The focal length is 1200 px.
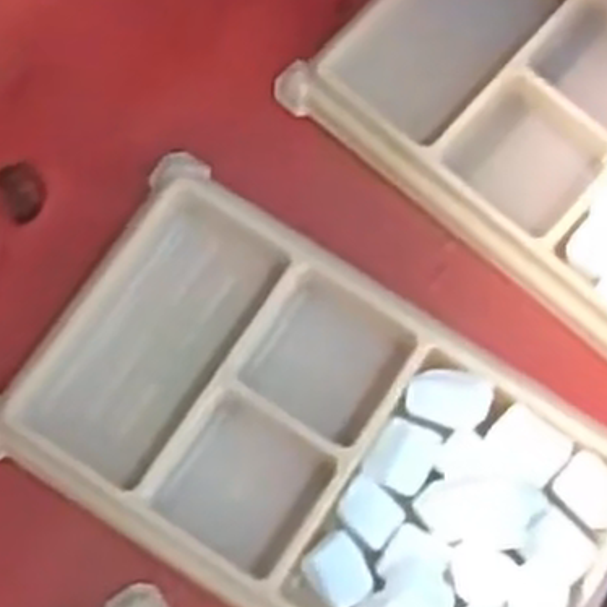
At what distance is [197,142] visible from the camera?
29.2 cm

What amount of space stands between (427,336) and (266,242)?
0.04m

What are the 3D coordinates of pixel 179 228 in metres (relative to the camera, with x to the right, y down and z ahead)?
(-0.029, -0.018, 0.285)

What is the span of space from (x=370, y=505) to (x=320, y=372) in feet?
0.10

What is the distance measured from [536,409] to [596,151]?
0.216 ft

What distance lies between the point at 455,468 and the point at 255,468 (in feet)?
0.14

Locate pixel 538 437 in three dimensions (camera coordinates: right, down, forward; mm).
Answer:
(51, 29, 263)

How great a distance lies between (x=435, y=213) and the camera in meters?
0.28

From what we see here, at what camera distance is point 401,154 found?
280 millimetres

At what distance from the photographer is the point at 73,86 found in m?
0.30

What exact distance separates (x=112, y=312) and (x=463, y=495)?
0.295ft

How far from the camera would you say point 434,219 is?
11.21 inches

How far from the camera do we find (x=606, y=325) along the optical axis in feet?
0.89

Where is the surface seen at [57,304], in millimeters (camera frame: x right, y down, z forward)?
(-57, 0, 281)

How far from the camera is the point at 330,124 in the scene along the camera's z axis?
0.941ft

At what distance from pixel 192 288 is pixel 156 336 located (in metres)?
0.01

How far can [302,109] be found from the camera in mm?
292

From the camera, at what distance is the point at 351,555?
258mm
